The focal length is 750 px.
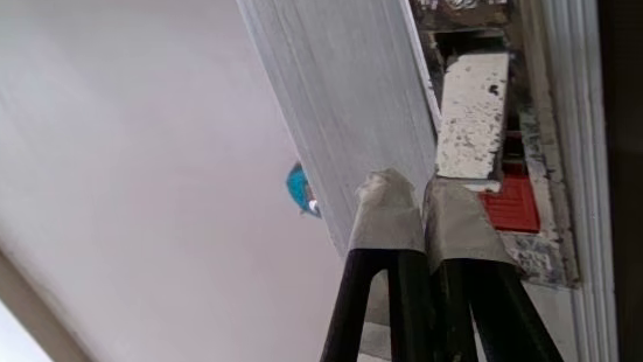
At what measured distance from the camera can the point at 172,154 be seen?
2.025ft

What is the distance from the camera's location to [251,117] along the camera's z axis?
21.38 inches

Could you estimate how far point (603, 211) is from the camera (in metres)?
0.173

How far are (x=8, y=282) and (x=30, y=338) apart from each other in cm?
8.2

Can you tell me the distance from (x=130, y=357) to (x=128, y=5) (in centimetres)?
56.8

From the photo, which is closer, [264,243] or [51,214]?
[264,243]

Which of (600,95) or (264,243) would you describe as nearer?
(600,95)

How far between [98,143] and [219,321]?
0.232 m

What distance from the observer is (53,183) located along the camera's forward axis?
0.739 meters

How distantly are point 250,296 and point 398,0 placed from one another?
1.924ft

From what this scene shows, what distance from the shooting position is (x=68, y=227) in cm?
78.5

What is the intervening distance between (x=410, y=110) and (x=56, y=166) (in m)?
0.599

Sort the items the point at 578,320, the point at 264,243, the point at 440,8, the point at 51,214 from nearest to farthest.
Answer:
the point at 440,8 < the point at 578,320 < the point at 264,243 < the point at 51,214

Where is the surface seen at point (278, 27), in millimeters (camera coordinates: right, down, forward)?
(-10, -35, 176)

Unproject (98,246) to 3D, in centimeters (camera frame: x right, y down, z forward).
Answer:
(-23.0, 6.9, 78.9)

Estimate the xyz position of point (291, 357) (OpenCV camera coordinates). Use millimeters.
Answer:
(-31, 182, 765)

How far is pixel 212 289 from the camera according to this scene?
73.7 cm

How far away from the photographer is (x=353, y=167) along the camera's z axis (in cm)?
19.7

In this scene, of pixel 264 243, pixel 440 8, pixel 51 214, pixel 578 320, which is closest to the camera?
pixel 440 8

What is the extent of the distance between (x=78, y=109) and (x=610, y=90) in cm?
54.4

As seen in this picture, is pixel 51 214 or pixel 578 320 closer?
pixel 578 320

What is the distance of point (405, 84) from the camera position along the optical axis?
17.0 centimetres

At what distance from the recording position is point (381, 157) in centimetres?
19.0
